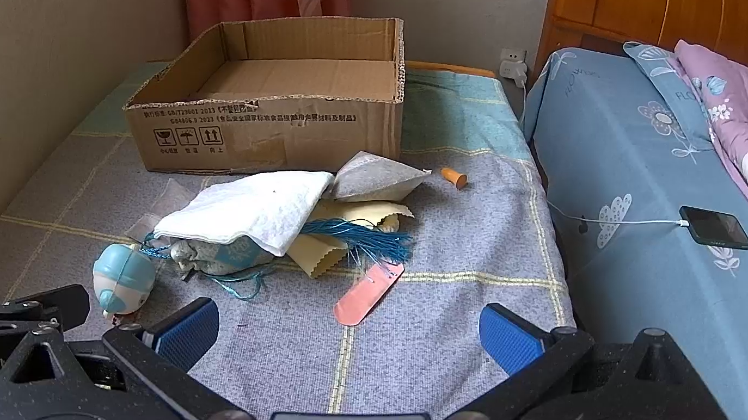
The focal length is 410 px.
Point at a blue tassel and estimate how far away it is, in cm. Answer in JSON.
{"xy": [368, 240], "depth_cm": 30.0}
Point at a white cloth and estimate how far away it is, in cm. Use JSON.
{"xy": [269, 208], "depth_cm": 26.8}
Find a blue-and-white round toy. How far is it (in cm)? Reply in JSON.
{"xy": [123, 275], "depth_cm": 23.9}
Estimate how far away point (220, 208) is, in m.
0.279
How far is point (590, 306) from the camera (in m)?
0.704
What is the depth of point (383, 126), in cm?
32.5
